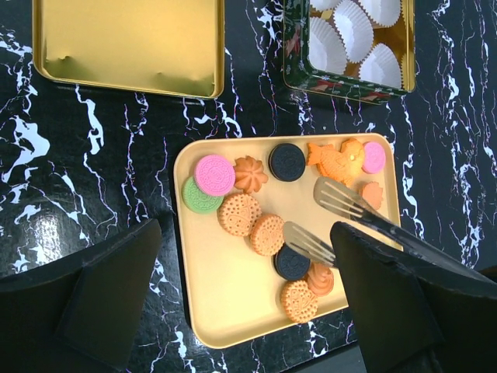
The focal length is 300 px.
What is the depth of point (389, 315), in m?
0.090
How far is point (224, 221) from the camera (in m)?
0.323
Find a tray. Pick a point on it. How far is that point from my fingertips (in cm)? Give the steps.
Where the fingertips would meet: pixel (245, 228), depth ≈ 14.9 cm
Tray: pixel (149, 46), depth ≈ 30.8 cm
Forward = object depth - fingertip depth = 30.8 - 14.9 = 15.9 cm
Right of the fingertips ≈ -10.1 cm
Down from the fingertips ≈ -16.6 cm
Straight-line distance = √(forward² + right² + down²) = √(15.9² + (-10.1)² + (-16.6)²) = 25.1 cm
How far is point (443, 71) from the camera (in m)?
0.500
